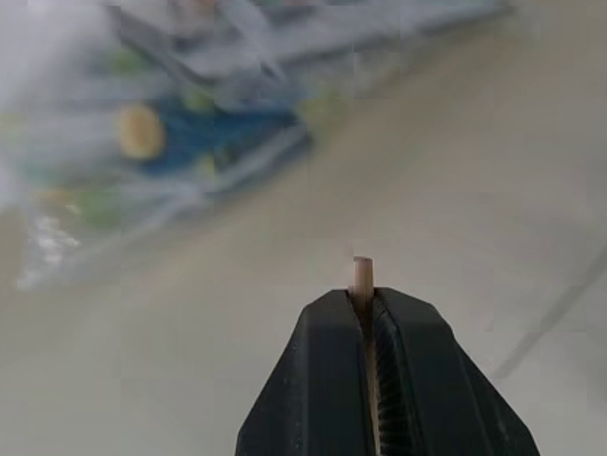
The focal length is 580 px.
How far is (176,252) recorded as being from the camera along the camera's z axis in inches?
14.83

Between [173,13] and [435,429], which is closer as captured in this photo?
[435,429]

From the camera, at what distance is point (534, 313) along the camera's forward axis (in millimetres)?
296

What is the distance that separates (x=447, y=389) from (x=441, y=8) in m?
0.434

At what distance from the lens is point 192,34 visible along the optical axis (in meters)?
0.392

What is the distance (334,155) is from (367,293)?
12.61 inches

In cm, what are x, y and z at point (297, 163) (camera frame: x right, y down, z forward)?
(-0.4, -4.5, 41.1)

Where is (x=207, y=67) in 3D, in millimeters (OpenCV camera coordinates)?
(-62, -102, 377)

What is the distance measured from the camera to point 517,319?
296 millimetres

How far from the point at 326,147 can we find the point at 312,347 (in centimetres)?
34.9

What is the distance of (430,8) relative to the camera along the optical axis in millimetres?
444

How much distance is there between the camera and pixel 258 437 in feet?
0.214

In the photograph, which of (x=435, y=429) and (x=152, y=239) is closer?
(x=435, y=429)

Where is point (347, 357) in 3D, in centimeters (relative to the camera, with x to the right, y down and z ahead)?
(0.5, 1.6, 7.1)

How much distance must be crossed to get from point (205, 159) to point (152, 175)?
0.121 feet

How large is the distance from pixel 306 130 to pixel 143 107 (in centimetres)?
11.6

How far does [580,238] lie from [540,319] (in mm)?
58

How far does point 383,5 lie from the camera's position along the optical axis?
0.423m

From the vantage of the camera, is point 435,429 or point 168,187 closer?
point 435,429

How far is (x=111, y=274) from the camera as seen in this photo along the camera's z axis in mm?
376

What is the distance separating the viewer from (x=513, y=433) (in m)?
0.065
